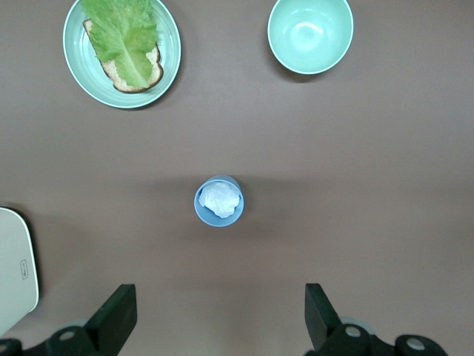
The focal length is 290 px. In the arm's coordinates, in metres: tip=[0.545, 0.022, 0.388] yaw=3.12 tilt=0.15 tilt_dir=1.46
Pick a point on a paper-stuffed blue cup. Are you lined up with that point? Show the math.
Paper-stuffed blue cup: pixel (219, 196)
Spot straight below the gripper: (236, 165)
Error right in the picture: about -0.028 m
Error up in the picture: about -0.042 m
Picture right, in the arm's axes = (cos(yaw), sin(yaw)) = (cos(3.12), sin(3.12)) = (-1.000, 0.022)
Picture up, in the arm's axes = (-sin(yaw), cos(yaw)) = (-0.022, -1.000)
Move = error right * picture right + error up * picture up = -0.028 * (-1.000, 0.022) + (-0.042) * (-0.022, -1.000) = (0.029, 0.041) m
New position = tip + move = (0.545, 0.022) + (0.029, 0.041) = (0.574, 0.063) m
Distance to move = sqrt(0.029^2 + 0.041^2) = 0.050 m
Lined up (within 0.02 m)? 0.050 >= 0.02, so no
